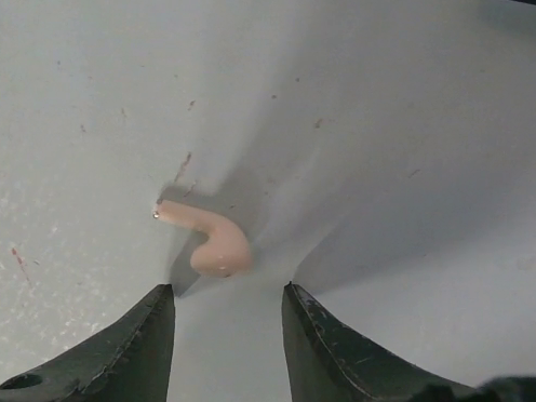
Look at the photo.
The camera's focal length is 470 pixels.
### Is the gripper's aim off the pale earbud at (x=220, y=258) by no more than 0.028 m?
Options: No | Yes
Yes

